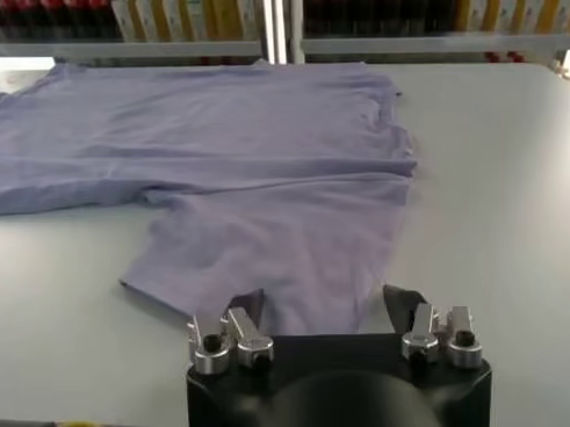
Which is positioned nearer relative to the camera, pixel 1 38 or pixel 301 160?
pixel 301 160

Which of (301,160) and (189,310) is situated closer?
(189,310)

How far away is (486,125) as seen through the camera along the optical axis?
433 mm

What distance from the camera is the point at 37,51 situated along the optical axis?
1.228m

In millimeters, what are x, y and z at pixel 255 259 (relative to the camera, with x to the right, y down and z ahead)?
(-20, 32, 271)

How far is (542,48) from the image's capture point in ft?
3.247

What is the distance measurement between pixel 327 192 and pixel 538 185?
0.194 metres

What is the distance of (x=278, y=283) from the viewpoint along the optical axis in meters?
0.250

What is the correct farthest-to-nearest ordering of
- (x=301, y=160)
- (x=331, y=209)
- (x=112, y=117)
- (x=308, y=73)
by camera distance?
(x=308, y=73) > (x=112, y=117) > (x=301, y=160) > (x=331, y=209)

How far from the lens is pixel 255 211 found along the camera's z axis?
31.6cm

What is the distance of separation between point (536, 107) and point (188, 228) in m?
0.452

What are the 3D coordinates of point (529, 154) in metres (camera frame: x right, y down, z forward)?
(0.253, -0.061, 0.377)

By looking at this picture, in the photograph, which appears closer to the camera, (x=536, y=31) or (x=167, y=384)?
(x=167, y=384)

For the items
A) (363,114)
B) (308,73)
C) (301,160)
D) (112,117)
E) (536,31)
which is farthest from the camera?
(536,31)

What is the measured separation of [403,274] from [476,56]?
122.4 cm

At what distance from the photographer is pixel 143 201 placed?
1.162 ft

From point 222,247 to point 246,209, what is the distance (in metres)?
0.048

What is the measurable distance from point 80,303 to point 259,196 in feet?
0.499

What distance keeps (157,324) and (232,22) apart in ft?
3.484

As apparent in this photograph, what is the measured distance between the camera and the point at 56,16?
3.876ft

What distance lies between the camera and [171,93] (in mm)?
570

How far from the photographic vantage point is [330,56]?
121.4cm

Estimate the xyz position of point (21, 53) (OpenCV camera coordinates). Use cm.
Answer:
(-80.2, -48.8, 124.5)
